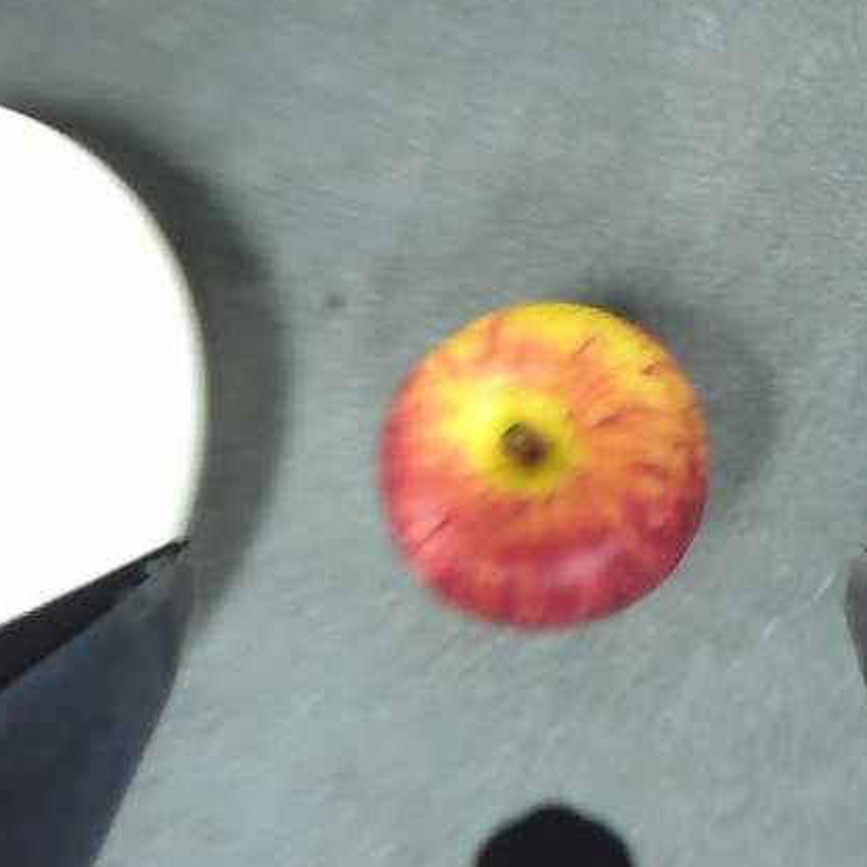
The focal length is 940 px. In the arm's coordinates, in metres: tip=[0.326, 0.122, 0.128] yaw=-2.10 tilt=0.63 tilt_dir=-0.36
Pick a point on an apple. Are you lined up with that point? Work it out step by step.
Apple: at (541, 438)
Where the gripper would land, going straight down: (570, 583)
Error right in the picture ≈ -0.005 m
Error up in the picture ≈ 0.028 m
Picture right, in the arm's axes = (cos(yaw), sin(yaw)) = (cos(-2.10), sin(-2.10)) = (-0.505, -0.863)
Picture up, in the arm's axes = (-sin(yaw), cos(yaw)) = (0.863, -0.505)
Move = error right · picture right + error up · picture up = -0.005 · (-0.505, -0.863) + 0.028 · (0.863, -0.505) = (0.027, -0.010) m
Target = tip + move = (0.326, 0.122) + (0.027, -0.010) = (0.353, 0.112) m
Distance to move = √(0.027² + (-0.010)²) = 0.029 m
Lined up (within 0.02 m)? 0.029 ≥ 0.02, so no
